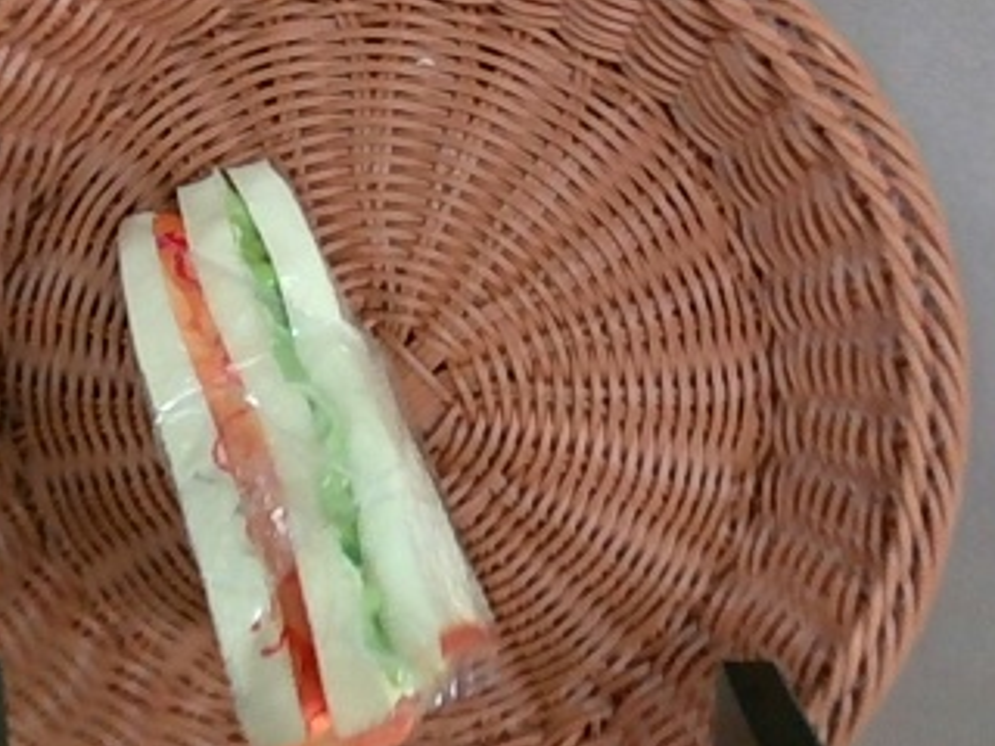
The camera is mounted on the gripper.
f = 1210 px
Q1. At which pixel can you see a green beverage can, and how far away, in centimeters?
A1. I can't tell, because I don't see any green beverage can.

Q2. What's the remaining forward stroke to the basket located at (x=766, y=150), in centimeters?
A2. 15.2 centimeters or so.

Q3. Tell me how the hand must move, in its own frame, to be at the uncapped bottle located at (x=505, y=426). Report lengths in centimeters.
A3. I can't see the uncapped bottle here.

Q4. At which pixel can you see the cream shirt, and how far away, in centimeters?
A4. I can't find the cream shirt in this picture.

